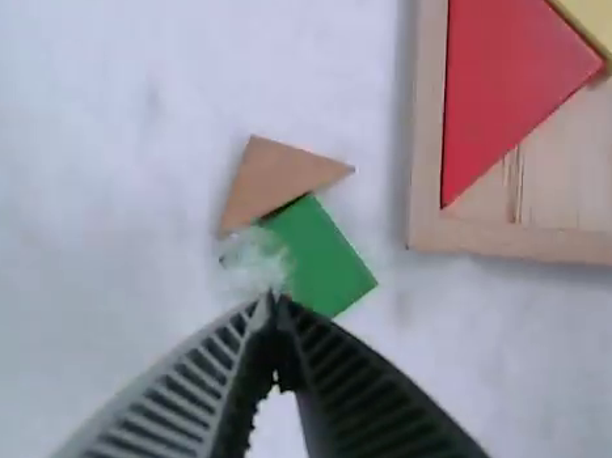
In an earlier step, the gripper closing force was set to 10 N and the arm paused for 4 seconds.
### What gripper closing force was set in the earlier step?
The gripper closing force was set to 10 N.

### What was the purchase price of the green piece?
The photo cannot show that.

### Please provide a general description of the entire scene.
A gripper with dark, ridged fingers is positioned above a pale surface on which a green piece and a brown triangular piece lie close together. To the right, a light wooden frame, partly out of view, holds a red piece and part of a yellow piece.

### Give me the direct distance from the green square at <316, 255> to the tan triangle at <277, 176>.
Approximately 27 mm.

### Find the depth of the tan triangle at <277, 176>.
Approximately 178 mm.

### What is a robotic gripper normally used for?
It is normally used for grasping, holding and moving objects.

